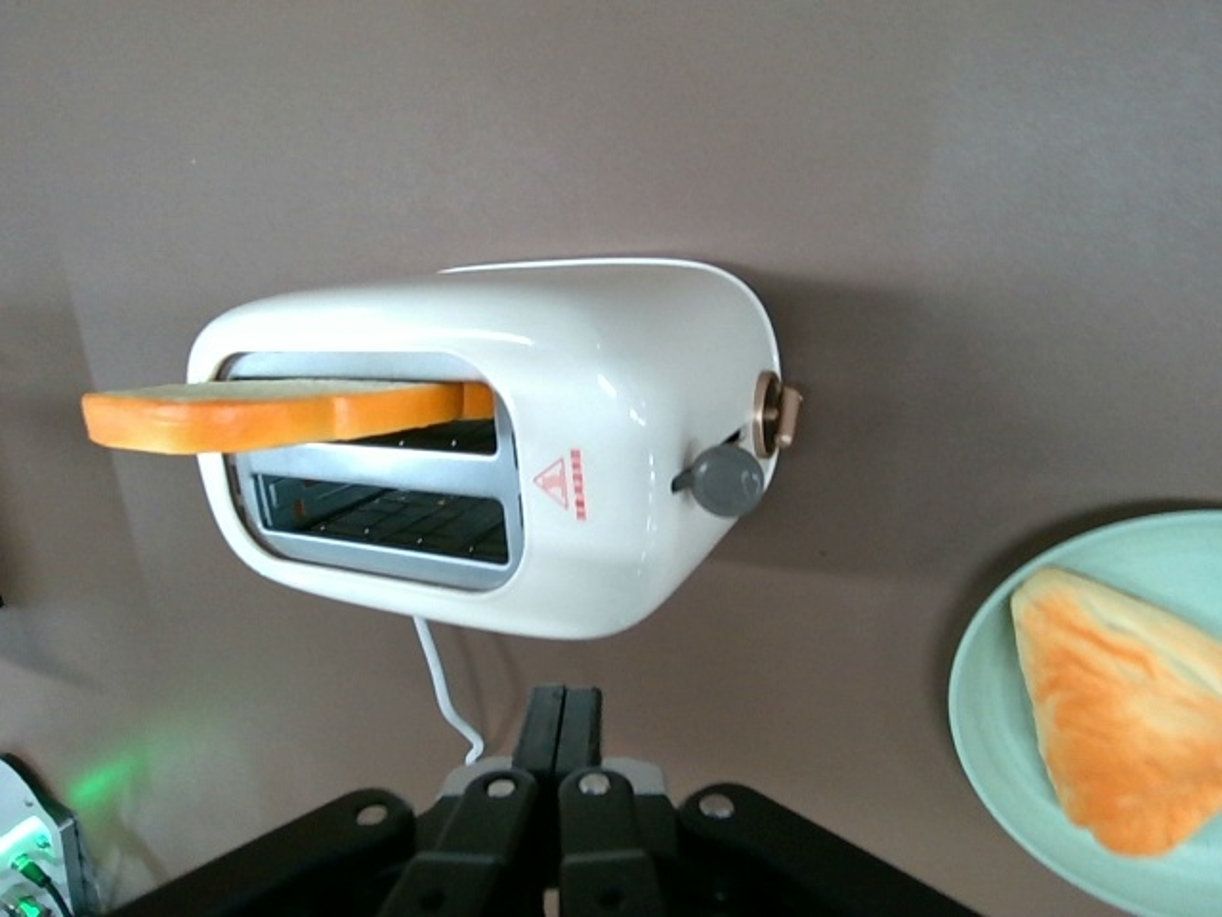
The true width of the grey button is 24 millimetres.
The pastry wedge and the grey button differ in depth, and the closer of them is the grey button.
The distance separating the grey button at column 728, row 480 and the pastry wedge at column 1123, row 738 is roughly 209 millimetres.
